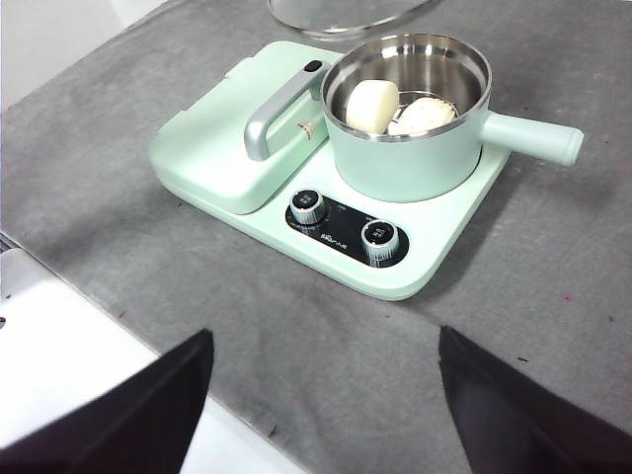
If the gripper slid straight sideways into the smooth bun seen at (370, 106), which side of the smooth bun seen at (370, 106), as the camera sees it, would take the hit, left or right?
left
Does the ridged bun seen at (427, 116) lie within pixel columns 0 to width / 2?
no
Taking the gripper as zero, is the ridged bun seen at (427, 116)'s sideways error toward the camera's right or left?
right
In the unaltered camera image, is the smooth bun seen at (370, 106) to the left or right of the gripper?
right
